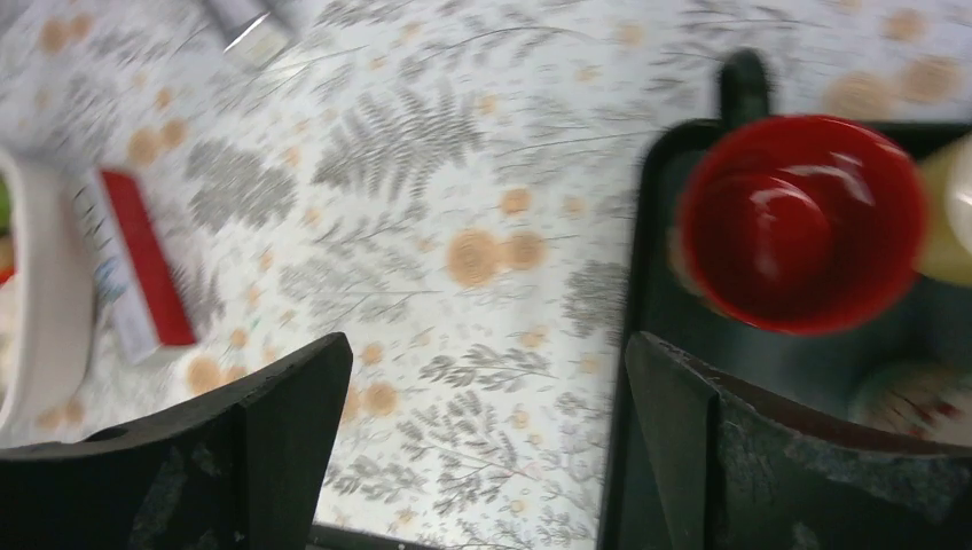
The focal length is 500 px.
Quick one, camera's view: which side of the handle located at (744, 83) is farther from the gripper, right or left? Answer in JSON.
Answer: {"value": "right"}
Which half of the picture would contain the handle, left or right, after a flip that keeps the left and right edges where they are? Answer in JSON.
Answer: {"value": "right"}
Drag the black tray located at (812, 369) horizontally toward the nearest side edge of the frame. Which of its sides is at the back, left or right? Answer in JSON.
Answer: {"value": "left"}
